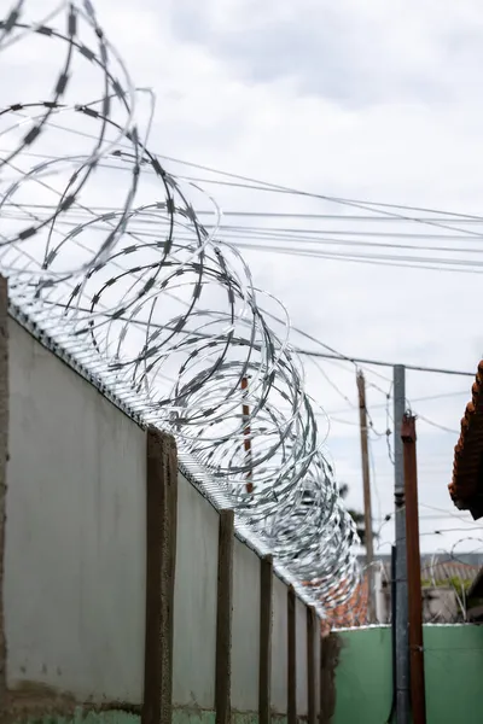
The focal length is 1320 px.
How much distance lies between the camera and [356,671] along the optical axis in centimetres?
1728

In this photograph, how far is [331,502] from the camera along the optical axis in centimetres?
1066

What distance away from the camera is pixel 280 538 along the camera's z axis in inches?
437

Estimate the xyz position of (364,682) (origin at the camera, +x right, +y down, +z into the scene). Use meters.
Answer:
(1.59, 4.15, 17.14)

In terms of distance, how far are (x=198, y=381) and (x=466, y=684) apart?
34.4 feet

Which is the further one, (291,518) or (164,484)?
(291,518)

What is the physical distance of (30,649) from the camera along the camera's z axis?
470 cm

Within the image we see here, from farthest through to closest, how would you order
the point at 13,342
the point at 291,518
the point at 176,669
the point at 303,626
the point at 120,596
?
1. the point at 303,626
2. the point at 291,518
3. the point at 176,669
4. the point at 120,596
5. the point at 13,342

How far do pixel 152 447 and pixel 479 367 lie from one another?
2.04 metres

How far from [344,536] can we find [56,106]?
28.6 feet

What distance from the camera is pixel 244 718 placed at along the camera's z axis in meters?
10.9

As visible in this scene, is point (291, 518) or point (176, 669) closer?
point (176, 669)

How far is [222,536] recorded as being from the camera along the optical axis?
961 centimetres

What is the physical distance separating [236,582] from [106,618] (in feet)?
15.1

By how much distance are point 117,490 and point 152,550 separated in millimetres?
825

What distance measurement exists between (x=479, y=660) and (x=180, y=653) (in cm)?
948

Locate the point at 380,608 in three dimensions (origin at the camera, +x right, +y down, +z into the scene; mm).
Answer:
(3130, 5542, 29719)

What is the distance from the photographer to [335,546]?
12.1 m

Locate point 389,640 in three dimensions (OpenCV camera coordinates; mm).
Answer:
(1915, 3603, 17141)

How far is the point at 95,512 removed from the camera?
5.79 metres

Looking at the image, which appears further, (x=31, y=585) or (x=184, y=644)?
(x=184, y=644)

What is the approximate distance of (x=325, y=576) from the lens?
43.5 feet

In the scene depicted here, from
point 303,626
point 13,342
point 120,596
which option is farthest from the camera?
point 303,626
